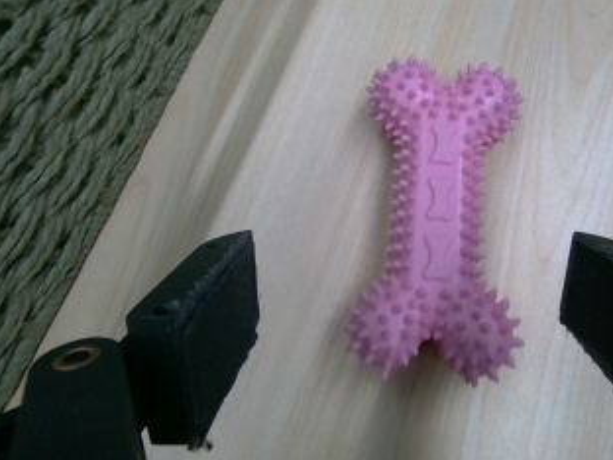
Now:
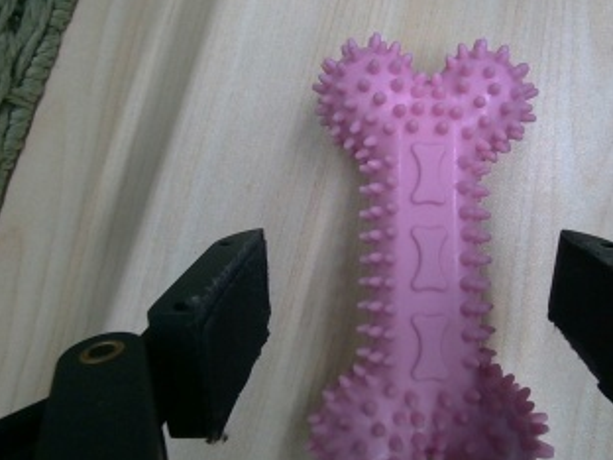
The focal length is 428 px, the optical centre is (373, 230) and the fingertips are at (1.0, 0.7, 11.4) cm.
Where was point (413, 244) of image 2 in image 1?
[429, 189]
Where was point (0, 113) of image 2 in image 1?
[151, 97]
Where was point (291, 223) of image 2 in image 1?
[341, 186]
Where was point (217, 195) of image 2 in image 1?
[288, 164]
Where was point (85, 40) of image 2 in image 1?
[207, 56]
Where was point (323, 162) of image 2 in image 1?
[367, 145]
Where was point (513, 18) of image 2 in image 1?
[512, 56]
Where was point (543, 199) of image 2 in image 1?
[529, 184]
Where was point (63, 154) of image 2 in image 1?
[184, 130]
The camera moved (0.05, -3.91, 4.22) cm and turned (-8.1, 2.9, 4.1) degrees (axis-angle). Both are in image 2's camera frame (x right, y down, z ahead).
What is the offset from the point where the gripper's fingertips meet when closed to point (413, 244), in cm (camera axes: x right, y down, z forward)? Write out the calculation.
Same point in image 1: (429, 189)
Lens distortion: small
Corrected for the turn = (429, 189) rotated by (8.1, -2.9, -4.1) degrees = (403, 124)
Shift in y = 124 - 244 = -120 px
Pixels from centre = 124 - 230 = -106 px
Depth = (focal length × move down - pixels from centre × move ahead) / shift = (428 × (-3.91) - (-106) × 4.22) / (-120) = (-1673.48 - (-447.32)) / (-120) = -1226.16 / (-120) = 10.2 cm
Right of the camera = (x - centre x) × depth / focal length = (413 - 373) × 10.2 / 428 = 1.0 cm
Down from the camera = (y - centre y) × depth / focal length = (244 - 230) × 10.2 / 428 = 0.3 cm
Offset = (right, down, depth) - fingertips = (1.0, 0.3, 10.2) - (1.0, 0.7, 11.4) = (0.0, -0.4, -1.2) cm
Between the fingers? yes
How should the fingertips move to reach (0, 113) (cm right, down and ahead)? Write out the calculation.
Same point in image 1: (151, 97)
Lens distortion: small
Corrected for the turn = (151, 97) rotated by (8.1, -2.9, -4.1) degrees = (97, 41)
Shift in x = 97 - 0 = 97 px
Pixels from centre = 97 - 373 = -276 px
Depth = (focal length × move right - pixels from centre × move ahead) / shift = (428 × 0.05 - (-276) × 4.22) / 97 = (21.4 - (-1164.72)) / 97 = 1186.12 / 97 = 12.2 cm
Right of the camera = (x - centre x) × depth / focal length = (0 - 373) × 12.2 / 428 = -10.6 cm
Down from the camera = (y - centre y) × depth / focal length = (113 - 230) × 12.2 / 428 = -3.3 cm
Offset = (right, down, depth) - fingertips = (-10.6, -3.3, 12.2) - (1.0, 0.7, 11.4) = (-11.6, -4.0, 0.8) cm
Between the fingers? no
